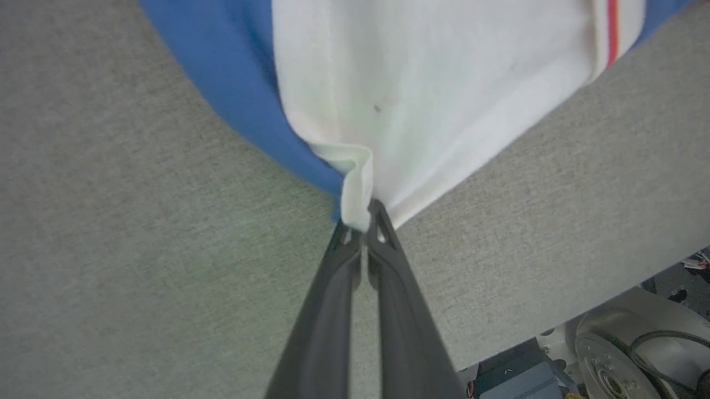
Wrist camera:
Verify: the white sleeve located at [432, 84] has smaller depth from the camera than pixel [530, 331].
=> yes
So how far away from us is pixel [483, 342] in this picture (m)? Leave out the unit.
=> 0.132
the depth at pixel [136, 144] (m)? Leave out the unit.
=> 0.097
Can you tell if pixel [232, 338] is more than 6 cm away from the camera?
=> yes
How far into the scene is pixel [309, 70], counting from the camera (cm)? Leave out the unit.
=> 9.3
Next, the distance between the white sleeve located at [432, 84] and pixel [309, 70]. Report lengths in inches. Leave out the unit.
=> 1.7
